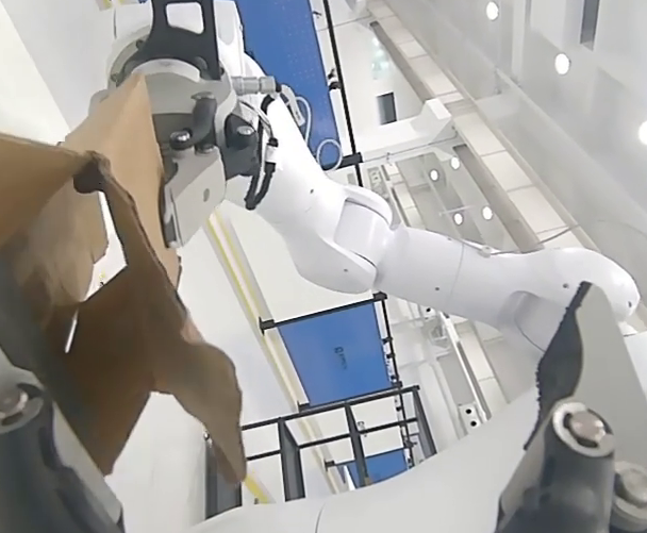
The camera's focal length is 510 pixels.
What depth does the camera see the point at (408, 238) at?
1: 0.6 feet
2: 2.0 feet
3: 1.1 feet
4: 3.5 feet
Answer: 2
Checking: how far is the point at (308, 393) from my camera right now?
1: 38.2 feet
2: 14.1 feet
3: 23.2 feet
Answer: 2
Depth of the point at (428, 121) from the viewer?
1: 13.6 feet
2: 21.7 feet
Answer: 2
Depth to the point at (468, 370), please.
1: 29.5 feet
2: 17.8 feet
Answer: 2
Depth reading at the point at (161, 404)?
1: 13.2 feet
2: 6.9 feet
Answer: 2
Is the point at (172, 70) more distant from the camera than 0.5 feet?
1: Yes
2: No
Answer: 1
